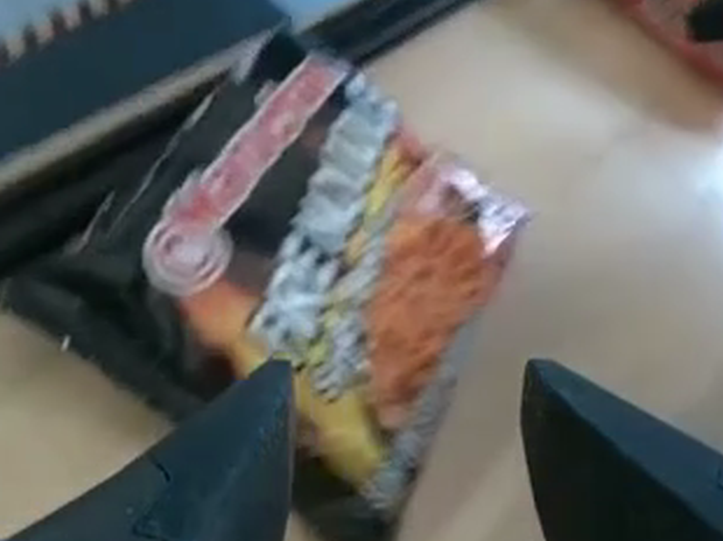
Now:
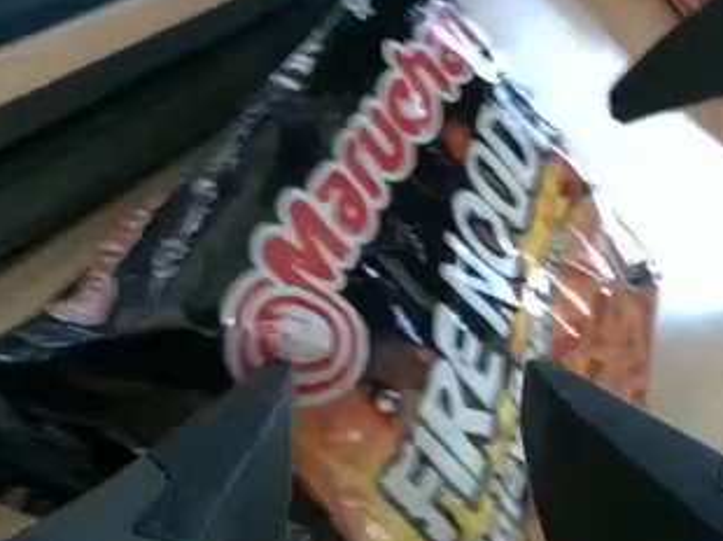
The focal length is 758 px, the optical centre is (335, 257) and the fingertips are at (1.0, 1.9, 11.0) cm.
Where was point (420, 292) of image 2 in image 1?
[276, 227]
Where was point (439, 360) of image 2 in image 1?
[283, 264]
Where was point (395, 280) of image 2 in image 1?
[258, 221]
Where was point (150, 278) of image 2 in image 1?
[110, 227]
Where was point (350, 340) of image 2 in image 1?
[220, 254]
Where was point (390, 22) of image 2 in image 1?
[273, 78]
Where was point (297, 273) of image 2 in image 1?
[190, 221]
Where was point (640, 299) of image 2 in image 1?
[474, 230]
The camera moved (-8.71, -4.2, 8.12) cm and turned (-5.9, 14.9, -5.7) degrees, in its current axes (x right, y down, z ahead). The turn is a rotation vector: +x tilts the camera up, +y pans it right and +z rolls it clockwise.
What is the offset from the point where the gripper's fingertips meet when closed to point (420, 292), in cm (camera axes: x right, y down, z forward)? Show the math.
In image 1: (276, 227)
Lens distortion: small
Without the rotation = (276, 227) rotated by (5.9, -14.9, 5.7) degrees = (75, 128)
Shift in x = 75 - 420 = -345 px
Pixels from centre = 75 - 335 = -260 px
Depth = (focal length × move right - pixels from centre × move ahead) / shift = (758 × (-8.71) - (-260) × 8.12) / (-345) = (-6602.18 - (-2111.2)) / (-345) = -4490.98 / (-345) = 13.0 cm
Right of the camera = (x - centre x) × depth / focal length = (420 - 335) × 13.0 / 758 = 1.5 cm
Down from the camera = (y - centre y) × depth / focal length = (292 - 257) × 13.0 / 758 = 0.6 cm
Offset = (right, down, depth) - fingertips = (1.5, 0.6, 13.0) - (1.0, 1.9, 11.0) = (0.5, -1.3, 2.0) cm
Would the fingertips close on that exact spot? no
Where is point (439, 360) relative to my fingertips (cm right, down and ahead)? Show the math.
In image 1: (283, 264)
Lens distortion: small
Without the rotation = (283, 264) rotated by (5.9, -14.9, 5.7) degrees = (80, 168)
Shift in x = 80 - 439 = -359 px
Pixels from centre = 80 - 335 = -255 px
Depth = (focal length × move right - pixels from centre × move ahead) / shift = (758 × (-8.71) - (-255) × 8.12) / (-359) = (-6602.18 - (-2070.6)) / (-359) = -4531.58 / (-359) = 12.6 cm
Right of the camera = (x - centre x) × depth / focal length = (439 - 335) × 12.6 / 758 = 1.7 cm
Down from the camera = (y - centre y) × depth / focal length = (360 - 257) × 12.6 / 758 = 1.7 cm
Offset = (right, down, depth) - fingertips = (1.7, 1.7, 12.6) - (1.0, 1.9, 11.0) = (0.7, -0.2, 1.6) cm
Would the fingertips close on that exact spot? no
